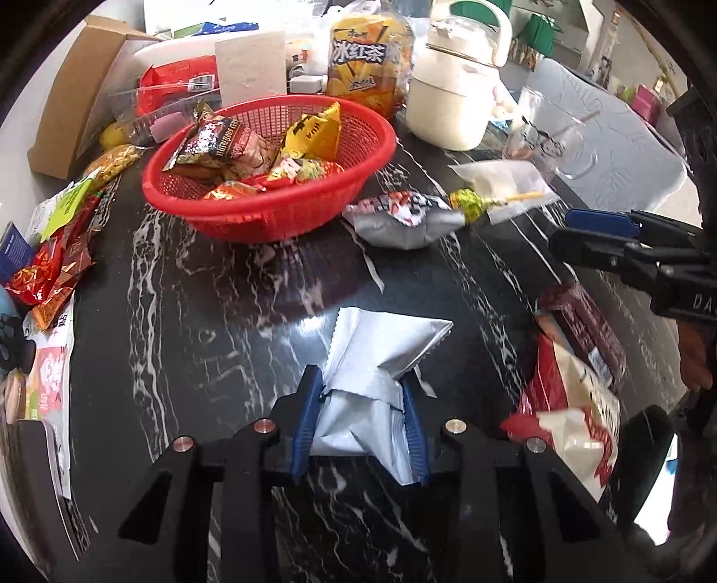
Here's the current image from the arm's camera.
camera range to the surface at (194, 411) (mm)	116
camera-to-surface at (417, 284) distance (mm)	167
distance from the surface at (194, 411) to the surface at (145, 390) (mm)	36
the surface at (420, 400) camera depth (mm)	92
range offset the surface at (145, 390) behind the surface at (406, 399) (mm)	21
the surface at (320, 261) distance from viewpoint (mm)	170
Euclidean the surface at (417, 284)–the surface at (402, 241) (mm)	28
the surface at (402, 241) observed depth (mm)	166
